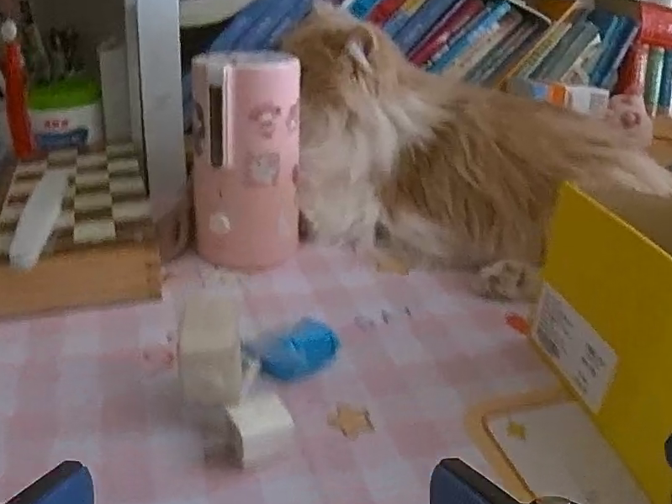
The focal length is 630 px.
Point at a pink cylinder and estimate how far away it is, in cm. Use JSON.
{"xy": [249, 156], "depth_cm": 44.6}
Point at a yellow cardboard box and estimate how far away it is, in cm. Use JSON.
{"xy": [657, 359], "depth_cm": 27.7}
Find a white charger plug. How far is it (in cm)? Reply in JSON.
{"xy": [251, 432], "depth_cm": 29.8}
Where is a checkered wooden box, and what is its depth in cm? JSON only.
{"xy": [66, 234], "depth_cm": 43.9}
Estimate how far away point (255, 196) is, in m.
0.46
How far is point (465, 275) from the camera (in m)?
0.49
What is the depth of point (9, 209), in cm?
48.4
